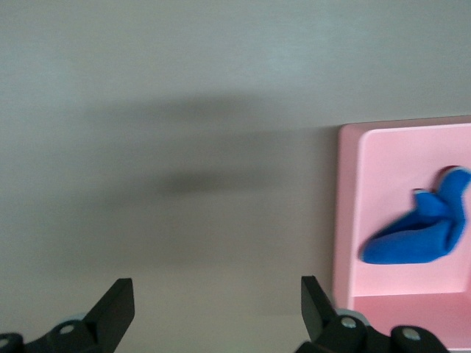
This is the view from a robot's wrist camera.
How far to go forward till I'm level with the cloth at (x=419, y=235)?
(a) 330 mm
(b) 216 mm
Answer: b
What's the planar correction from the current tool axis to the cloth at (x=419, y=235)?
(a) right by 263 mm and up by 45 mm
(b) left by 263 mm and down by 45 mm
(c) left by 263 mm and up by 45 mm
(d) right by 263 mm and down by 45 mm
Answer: d
